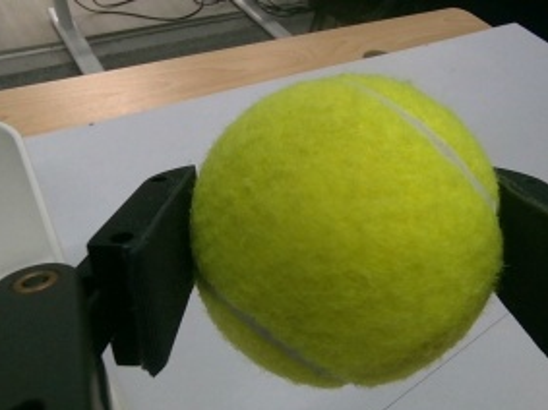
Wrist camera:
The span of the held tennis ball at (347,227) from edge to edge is 0.07 m.
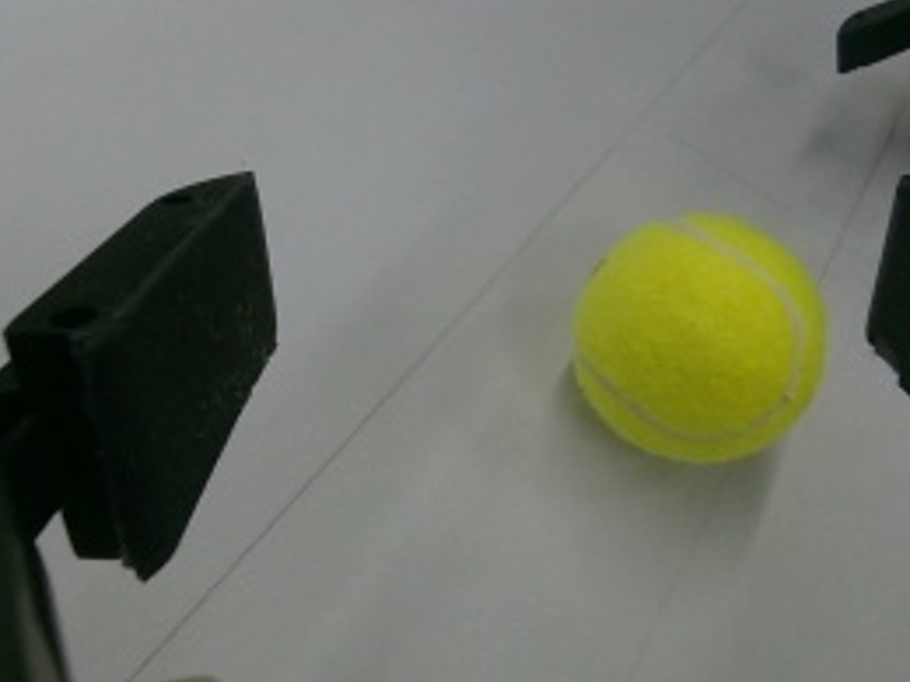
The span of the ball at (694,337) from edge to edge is 0.06 m.
